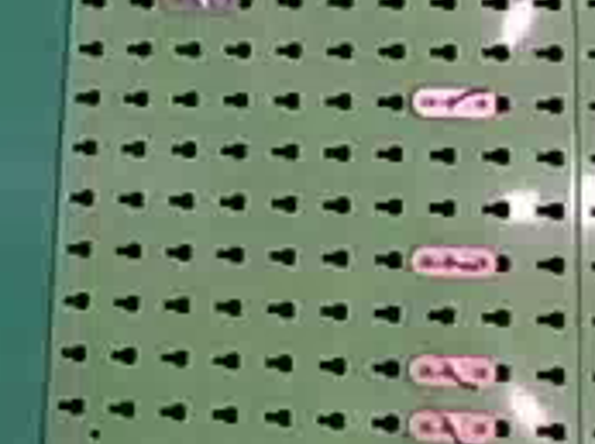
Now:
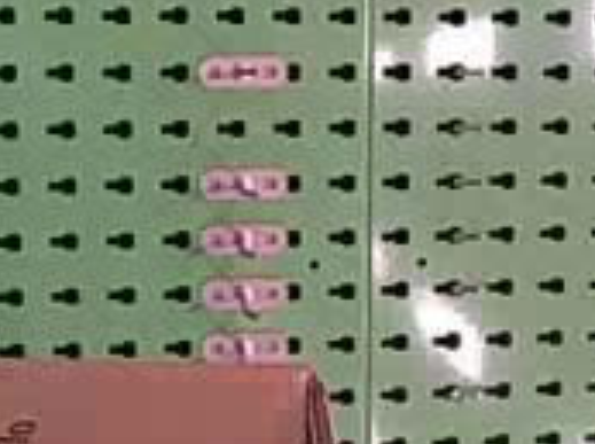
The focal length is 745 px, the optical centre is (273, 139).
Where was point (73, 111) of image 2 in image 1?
[293, 292]
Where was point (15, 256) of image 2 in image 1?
[232, 428]
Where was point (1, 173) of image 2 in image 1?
[223, 347]
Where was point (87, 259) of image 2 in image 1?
[298, 436]
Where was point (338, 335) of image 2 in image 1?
out of view
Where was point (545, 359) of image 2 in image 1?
out of view
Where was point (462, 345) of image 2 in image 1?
out of view
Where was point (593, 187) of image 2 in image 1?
out of view
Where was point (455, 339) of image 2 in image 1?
out of view
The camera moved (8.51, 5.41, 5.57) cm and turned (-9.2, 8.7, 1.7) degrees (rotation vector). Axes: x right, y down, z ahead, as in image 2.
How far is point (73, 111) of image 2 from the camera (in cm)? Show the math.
In image 1: (293, 292)
Lens distortion: small
Without the rotation = (293, 292) rotated by (9.2, -8.7, -1.7) degrees = (183, 172)
Shift in x = 183 - 73 = 110 px
Pixels from centre = 183 - 273 = -90 px
Depth = (focal length * move right - pixels from centre * move ahead) / shift = (745 * 8.51 - (-90) * 5.57) / 110 = (6339.95 - (-501.3)) / 110 = 6841.25 / 110 = 62.2 cm
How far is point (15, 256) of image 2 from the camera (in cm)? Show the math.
In image 1: (232, 428)
Lens distortion: small
Without the rotation = (232, 428) rotated by (9.2, -8.7, -1.7) degrees = (128, 304)
Shift in x = 128 - 15 = 113 px
Pixels from centre = 128 - 273 = -145 px
Depth = (focal length * move right - pixels from centre * move ahead) / shift = (745 * 8.51 - (-145) * 5.57) / 113 = (6339.95 - (-807.65)) / 113 = 7147.6 / 113 = 63.3 cm
